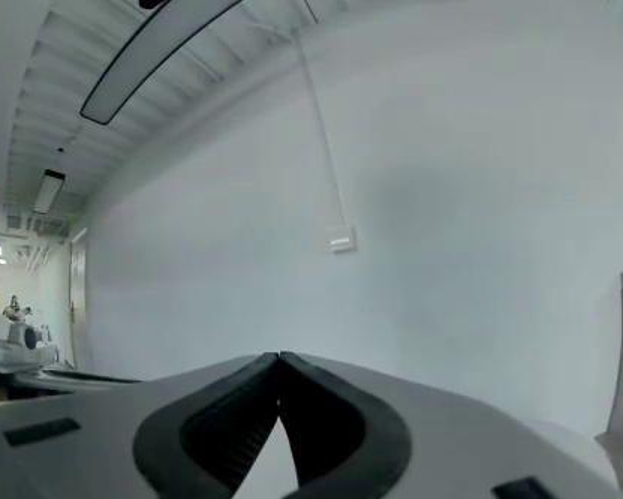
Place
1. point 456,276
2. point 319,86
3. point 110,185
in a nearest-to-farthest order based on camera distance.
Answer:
point 456,276
point 319,86
point 110,185

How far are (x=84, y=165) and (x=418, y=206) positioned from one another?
265.9 cm

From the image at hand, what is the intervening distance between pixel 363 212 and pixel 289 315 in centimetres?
50.1

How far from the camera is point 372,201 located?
2.691ft

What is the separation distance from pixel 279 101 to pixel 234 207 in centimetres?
61.0

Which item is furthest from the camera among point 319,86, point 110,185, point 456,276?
point 110,185

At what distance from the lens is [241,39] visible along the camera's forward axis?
960 mm

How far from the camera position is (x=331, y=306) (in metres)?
0.849

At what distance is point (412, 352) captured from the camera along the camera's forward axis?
0.723 metres

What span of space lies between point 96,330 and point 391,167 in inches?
116.19

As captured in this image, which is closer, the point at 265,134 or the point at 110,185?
the point at 265,134

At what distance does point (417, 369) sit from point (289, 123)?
1146 millimetres

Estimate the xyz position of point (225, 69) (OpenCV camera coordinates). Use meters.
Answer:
(-0.514, -1.147, 1.127)

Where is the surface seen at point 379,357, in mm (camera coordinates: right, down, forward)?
(247, 380, 764)

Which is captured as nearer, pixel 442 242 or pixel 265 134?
pixel 442 242

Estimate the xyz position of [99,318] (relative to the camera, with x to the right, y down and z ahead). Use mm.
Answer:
(-2158, 761, 1704)

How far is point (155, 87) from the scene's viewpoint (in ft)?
3.459

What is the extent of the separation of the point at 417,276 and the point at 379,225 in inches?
8.52

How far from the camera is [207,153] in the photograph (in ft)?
3.970

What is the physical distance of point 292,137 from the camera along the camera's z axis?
38.64 inches

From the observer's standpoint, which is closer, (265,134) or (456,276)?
(456,276)

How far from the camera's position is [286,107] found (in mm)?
1011

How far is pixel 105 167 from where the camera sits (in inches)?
61.68
